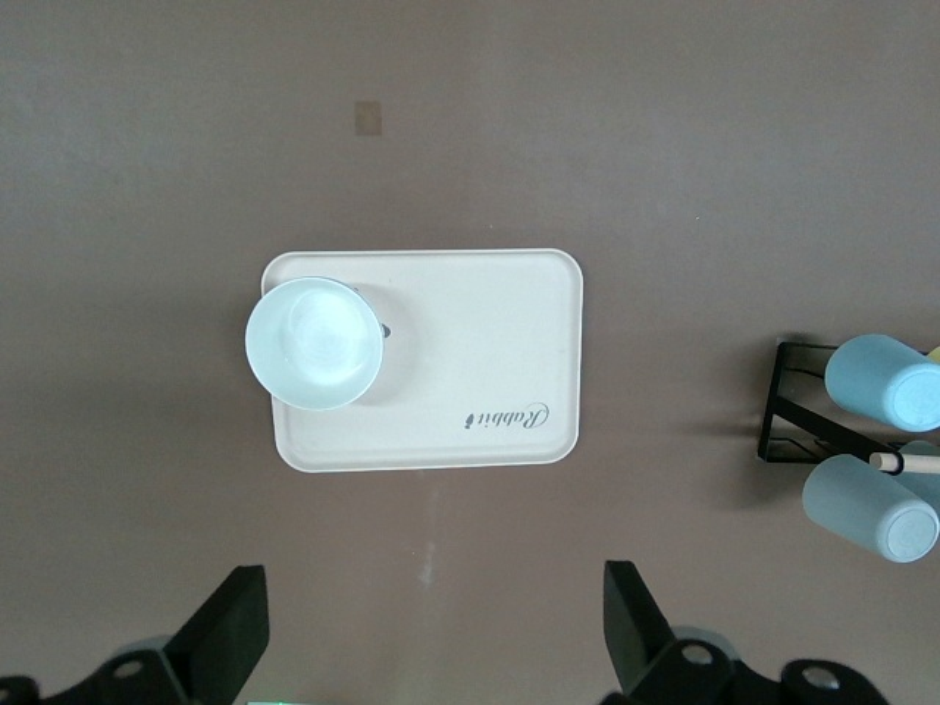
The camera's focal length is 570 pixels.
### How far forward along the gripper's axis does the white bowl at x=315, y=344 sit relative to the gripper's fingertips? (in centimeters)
About 38.2 centimeters along the axis.

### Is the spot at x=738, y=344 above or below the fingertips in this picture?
The spot at x=738, y=344 appears above the fingertips in the picture.

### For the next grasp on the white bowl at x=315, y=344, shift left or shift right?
Left, judging by the image.

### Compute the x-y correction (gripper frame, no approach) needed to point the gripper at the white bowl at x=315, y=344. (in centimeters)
You'd move 14.2 centimeters left and 4.3 centimeters up.

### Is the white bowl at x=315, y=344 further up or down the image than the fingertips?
The white bowl at x=315, y=344 is further up in the image.

